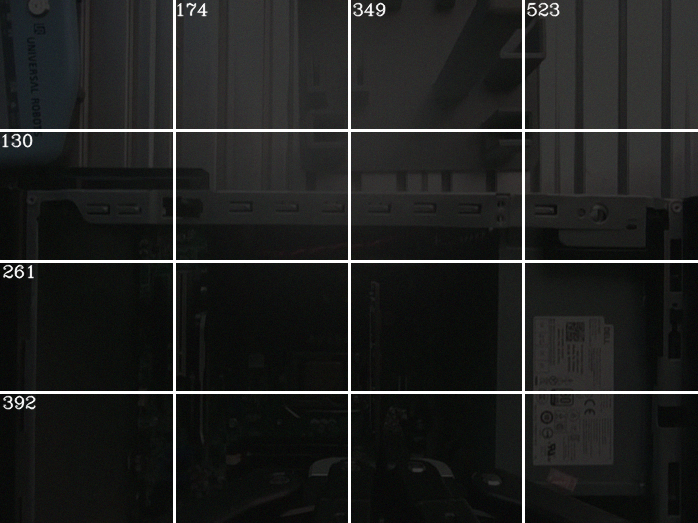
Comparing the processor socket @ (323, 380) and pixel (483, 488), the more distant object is the processor socket @ (323, 380).
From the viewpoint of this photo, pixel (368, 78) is 0.372 m away.
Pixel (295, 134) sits 0.376 m from the camera.
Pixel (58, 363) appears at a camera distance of 0.264 m.
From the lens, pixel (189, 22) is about 0.376 m away.
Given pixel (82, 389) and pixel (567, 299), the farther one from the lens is pixel (82, 389).
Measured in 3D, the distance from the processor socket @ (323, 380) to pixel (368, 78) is 0.259 m.
